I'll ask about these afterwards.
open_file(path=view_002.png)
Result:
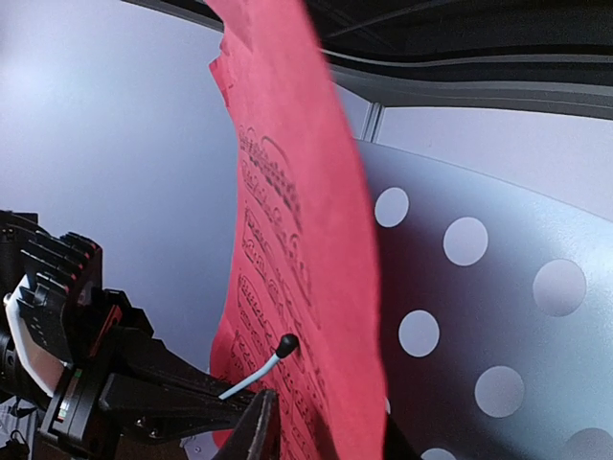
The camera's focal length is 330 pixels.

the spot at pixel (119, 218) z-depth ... 0.557 m
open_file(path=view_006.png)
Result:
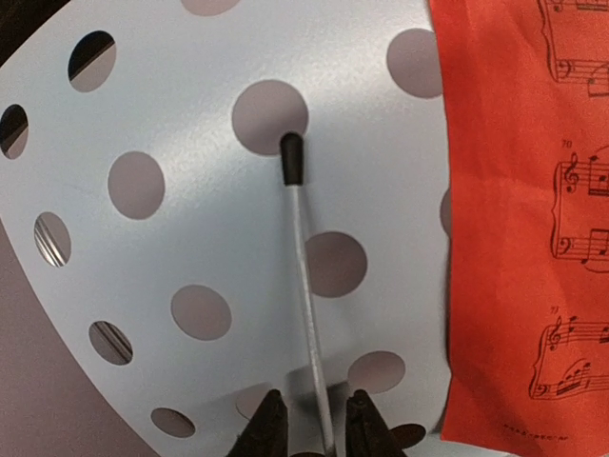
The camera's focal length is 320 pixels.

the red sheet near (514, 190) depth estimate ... 0.075 m
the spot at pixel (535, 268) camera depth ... 0.078 m
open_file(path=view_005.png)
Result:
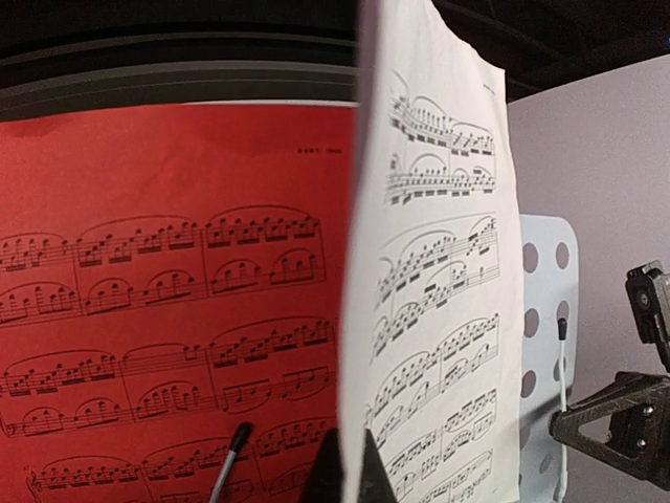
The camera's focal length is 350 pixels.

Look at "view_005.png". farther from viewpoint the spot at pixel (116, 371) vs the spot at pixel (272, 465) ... The spot at pixel (272, 465)
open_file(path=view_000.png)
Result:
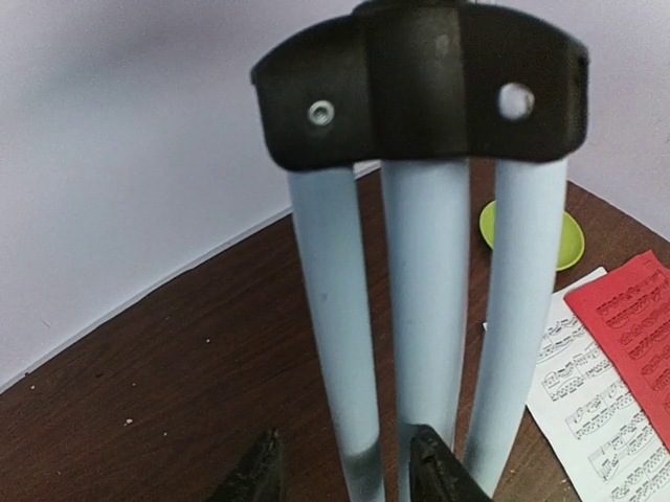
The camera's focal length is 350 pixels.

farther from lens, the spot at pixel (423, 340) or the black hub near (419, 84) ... The spot at pixel (423, 340)
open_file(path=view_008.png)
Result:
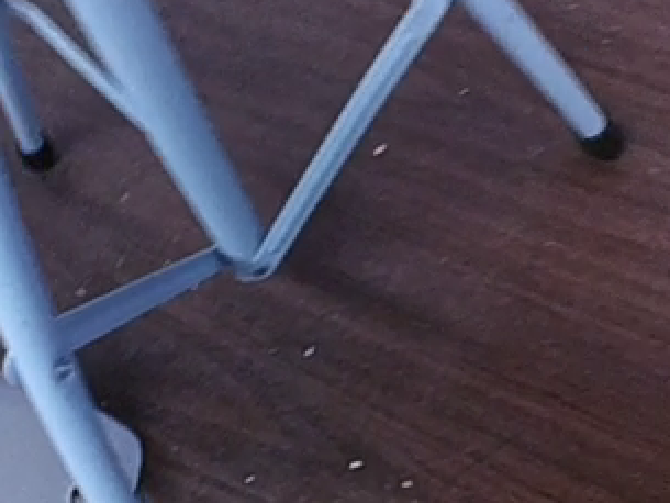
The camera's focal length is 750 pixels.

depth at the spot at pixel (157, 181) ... 0.375 m
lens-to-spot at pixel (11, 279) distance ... 0.147 m
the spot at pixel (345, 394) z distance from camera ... 0.298 m
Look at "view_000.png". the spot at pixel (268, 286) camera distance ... 0.439 m
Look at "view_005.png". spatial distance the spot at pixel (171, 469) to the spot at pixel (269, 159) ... 0.139 m
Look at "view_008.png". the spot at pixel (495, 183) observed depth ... 0.334 m
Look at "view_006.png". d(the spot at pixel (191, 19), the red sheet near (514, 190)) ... 0.099 m
